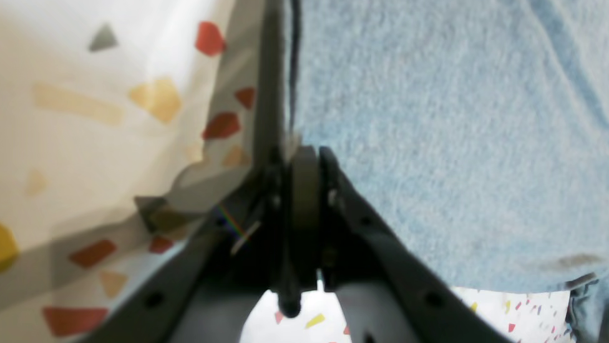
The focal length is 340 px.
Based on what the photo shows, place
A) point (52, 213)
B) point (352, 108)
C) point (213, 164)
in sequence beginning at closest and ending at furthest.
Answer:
1. point (52, 213)
2. point (213, 164)
3. point (352, 108)

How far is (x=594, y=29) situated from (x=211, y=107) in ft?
0.910

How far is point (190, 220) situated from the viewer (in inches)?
3.99

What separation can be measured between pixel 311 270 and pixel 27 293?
0.073 metres

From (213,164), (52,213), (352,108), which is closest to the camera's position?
(52,213)

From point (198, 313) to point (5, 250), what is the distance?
0.168 feet

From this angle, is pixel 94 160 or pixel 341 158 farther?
pixel 341 158

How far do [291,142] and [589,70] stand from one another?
0.839ft

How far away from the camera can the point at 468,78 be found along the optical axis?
173 millimetres

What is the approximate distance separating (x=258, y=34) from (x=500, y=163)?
171 millimetres

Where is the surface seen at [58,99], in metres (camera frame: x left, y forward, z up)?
(0.058, 0.078, 0.017)

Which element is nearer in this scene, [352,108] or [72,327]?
[72,327]

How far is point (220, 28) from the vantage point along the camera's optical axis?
0.098 m

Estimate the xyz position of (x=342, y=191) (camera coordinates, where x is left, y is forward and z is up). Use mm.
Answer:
(-11, 99, -6)

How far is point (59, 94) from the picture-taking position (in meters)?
0.078

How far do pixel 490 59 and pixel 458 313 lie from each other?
0.162m

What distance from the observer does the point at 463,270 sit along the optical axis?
20.0 centimetres

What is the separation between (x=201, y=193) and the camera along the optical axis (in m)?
0.102

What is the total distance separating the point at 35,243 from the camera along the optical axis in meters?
0.080

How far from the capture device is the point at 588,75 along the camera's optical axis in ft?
0.815

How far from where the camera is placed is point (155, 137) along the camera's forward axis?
9.2 cm

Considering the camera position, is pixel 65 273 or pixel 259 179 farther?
pixel 259 179

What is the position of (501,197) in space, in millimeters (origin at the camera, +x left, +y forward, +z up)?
(-122, 212, -17)
